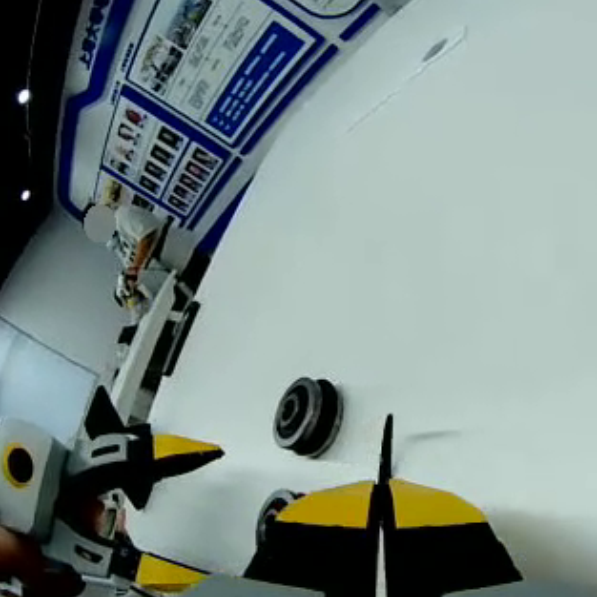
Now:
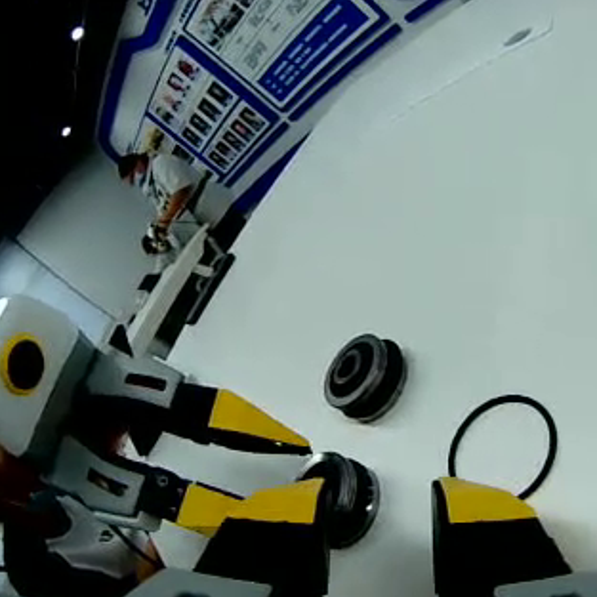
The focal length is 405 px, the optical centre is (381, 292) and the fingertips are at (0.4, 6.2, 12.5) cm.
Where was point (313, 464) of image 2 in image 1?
[269, 502]
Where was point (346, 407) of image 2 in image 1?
[292, 446]
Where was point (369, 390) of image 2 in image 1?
[308, 429]
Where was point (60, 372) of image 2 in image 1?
[45, 467]
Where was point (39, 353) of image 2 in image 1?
[27, 456]
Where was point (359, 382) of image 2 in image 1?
[299, 423]
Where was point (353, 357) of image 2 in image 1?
[293, 401]
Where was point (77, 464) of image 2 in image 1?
[66, 540]
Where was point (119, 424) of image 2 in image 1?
[99, 496]
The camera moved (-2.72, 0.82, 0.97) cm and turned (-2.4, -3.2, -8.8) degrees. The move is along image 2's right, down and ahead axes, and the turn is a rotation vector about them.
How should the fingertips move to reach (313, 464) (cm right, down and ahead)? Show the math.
Match in image 1: (269, 502)
Lens distortion: too large to triangulate
Estimated depth ≈ 17.1 cm
Right of the camera ≈ -3.1 cm
Down from the camera ≈ 7.8 cm
Offset = (right, down, depth) - fingertips = (-3.1, 7.8, 17.1) - (0.4, 6.2, 12.5) = (-3.5, 1.6, 4.6) cm
Between the fingers? no
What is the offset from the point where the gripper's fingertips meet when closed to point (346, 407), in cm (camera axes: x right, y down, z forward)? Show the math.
Match in image 1: (292, 446)
Lens distortion: too large to triangulate
Estimated depth ≈ 18.5 cm
Right of the camera = (x - centre x) · depth / focal length = (346 - 381) · 18.5 / 405 = -1.6 cm
Down from the camera = (y - centre y) · depth / focal length = (407 - 292) · 18.5 / 405 = 5.3 cm
Offset = (right, down, depth) - fingertips = (-1.6, 5.3, 18.5) - (0.4, 6.2, 12.5) = (-2.0, -0.9, 6.0) cm
Between the fingers? no
